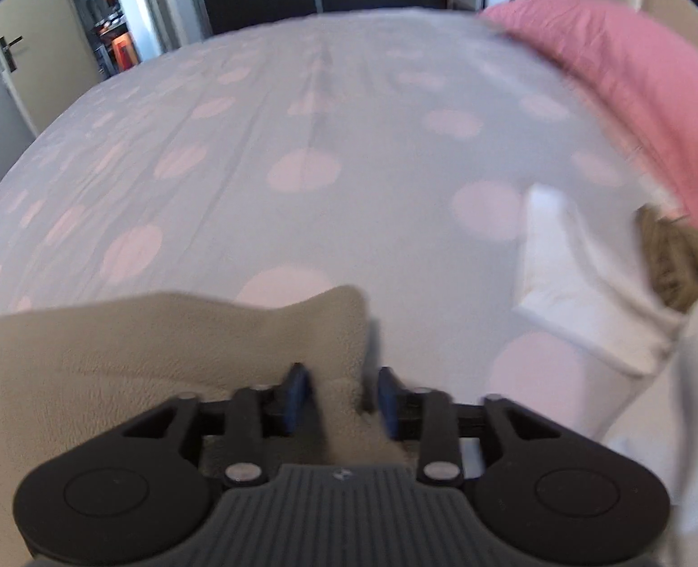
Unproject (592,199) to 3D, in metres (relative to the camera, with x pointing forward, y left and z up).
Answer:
(0.271, -0.249, 0.089)

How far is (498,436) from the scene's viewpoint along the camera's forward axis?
0.222 feet

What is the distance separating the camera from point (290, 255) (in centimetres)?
25.1

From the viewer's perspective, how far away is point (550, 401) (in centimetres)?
17.2

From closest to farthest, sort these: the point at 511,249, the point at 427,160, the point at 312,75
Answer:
1. the point at 511,249
2. the point at 427,160
3. the point at 312,75

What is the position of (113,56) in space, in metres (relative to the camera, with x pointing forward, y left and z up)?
(2.384, 2.585, 2.563)

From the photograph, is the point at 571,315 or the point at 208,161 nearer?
the point at 571,315

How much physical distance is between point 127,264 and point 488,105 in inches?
18.50

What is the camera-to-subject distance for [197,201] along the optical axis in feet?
0.994

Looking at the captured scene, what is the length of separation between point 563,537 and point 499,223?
0.840ft

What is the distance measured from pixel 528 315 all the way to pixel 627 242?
0.518ft

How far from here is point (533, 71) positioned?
482 millimetres

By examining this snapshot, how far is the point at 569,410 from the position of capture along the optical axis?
166 millimetres

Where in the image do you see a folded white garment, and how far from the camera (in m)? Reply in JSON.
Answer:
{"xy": [570, 279], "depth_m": 0.216}

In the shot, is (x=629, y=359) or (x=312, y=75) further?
(x=312, y=75)

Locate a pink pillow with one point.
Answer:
(620, 90)

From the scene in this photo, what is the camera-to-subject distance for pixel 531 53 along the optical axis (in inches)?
22.20

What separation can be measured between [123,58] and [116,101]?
10.792ft

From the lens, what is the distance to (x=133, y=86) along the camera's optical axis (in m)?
0.672
